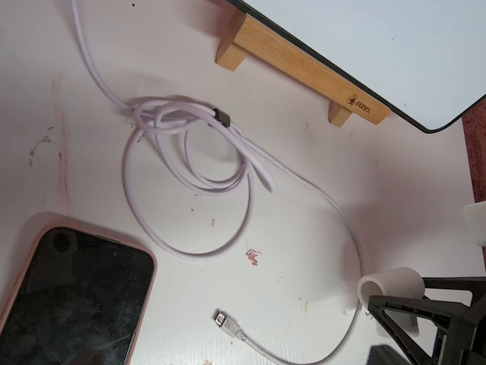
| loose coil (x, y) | (x=169, y=119) |
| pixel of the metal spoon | metal spoon not found |
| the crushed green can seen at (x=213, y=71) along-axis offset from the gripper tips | not visible |
